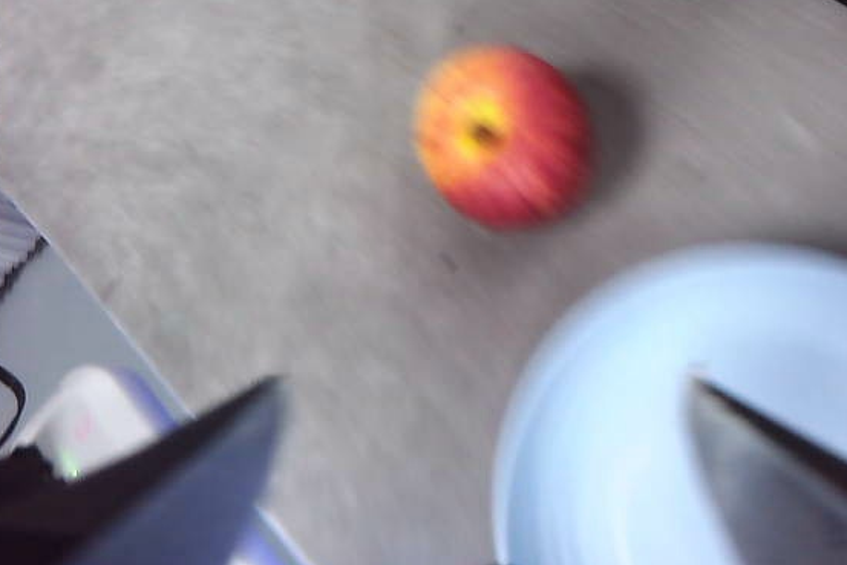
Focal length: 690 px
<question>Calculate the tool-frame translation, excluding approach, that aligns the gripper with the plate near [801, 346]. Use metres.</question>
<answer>0.122 metres to the right, then 0.058 metres down</answer>
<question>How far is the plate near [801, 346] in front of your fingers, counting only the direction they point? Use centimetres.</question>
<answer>12.5 centimetres</answer>
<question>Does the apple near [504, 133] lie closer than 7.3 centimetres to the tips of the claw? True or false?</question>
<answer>false</answer>
